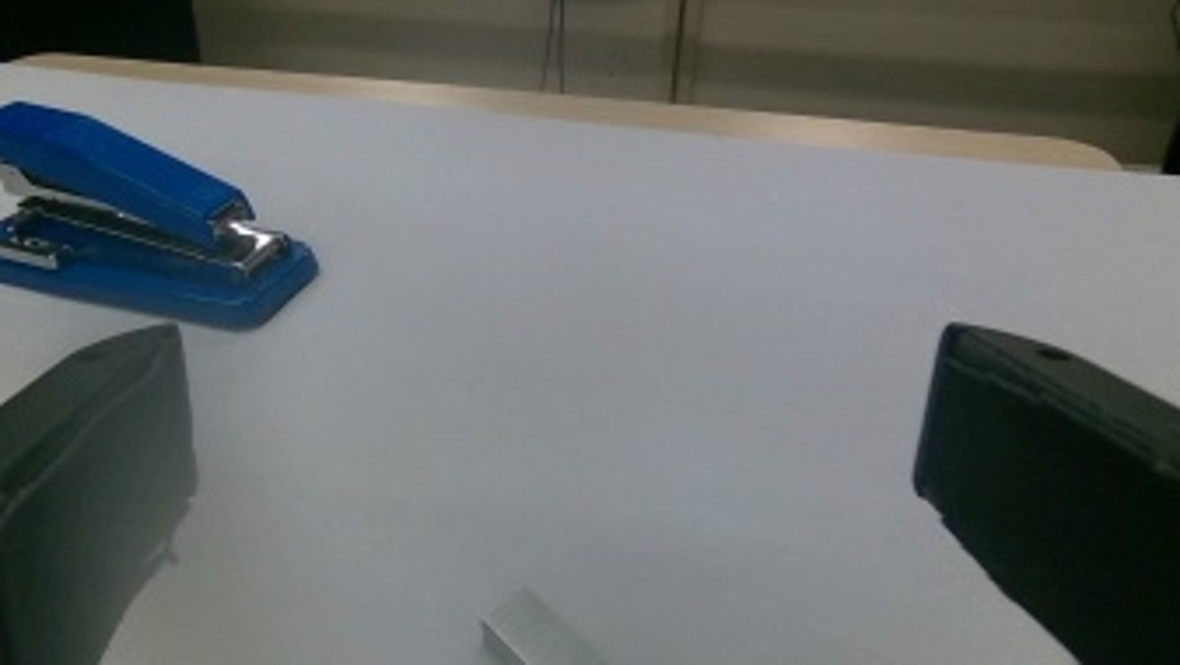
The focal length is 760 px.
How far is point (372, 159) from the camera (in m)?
0.383
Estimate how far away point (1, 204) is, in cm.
35.6
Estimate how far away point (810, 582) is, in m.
0.172
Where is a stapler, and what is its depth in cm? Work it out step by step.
Location: (131, 236)
Opposite edges: (120, 305), (155, 148)
Apparent size = √((155 - 120)² + (305 - 148)²) = 161 px
True size ≈ 5.9 cm
Distance from the camera = focal length × true size / apparent size = 760 × 5.9 / 161 = 27.9 cm
